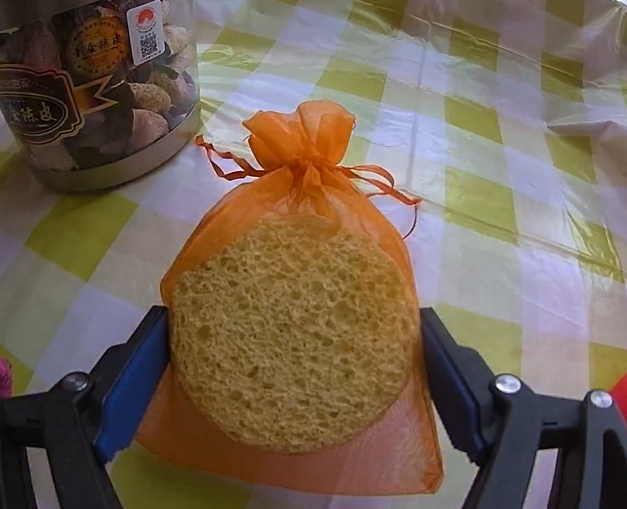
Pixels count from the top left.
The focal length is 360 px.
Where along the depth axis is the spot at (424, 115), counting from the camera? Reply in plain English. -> The camera sees the spot at (424, 115) at a depth of 272 mm.
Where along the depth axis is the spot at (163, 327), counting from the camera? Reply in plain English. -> The camera sees the spot at (163, 327) at a depth of 98 mm.
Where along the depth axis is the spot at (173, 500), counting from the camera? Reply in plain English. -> The camera sees the spot at (173, 500) at a depth of 110 mm.
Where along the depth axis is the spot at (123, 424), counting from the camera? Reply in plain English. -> The camera sees the spot at (123, 424) at a depth of 72 mm.
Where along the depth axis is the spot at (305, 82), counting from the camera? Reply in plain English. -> The camera sees the spot at (305, 82) at a depth of 278 mm.
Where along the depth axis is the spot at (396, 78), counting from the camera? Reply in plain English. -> The camera sees the spot at (396, 78) at a depth of 297 mm.
